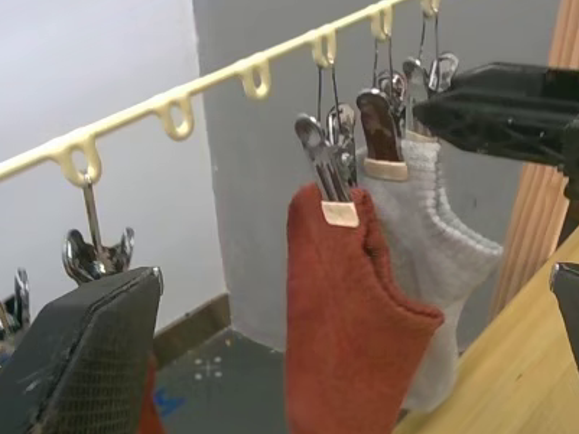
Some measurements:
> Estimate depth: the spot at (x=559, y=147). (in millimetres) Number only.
209
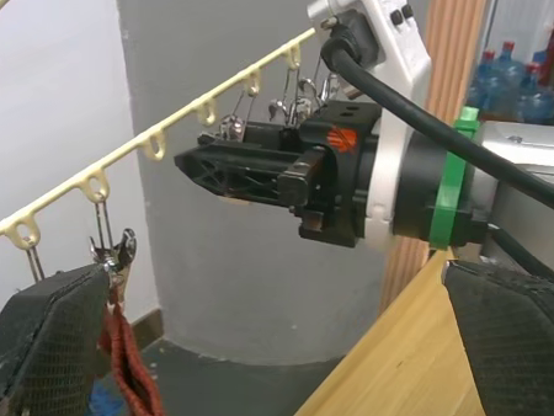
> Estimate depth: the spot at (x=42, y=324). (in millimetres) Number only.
68
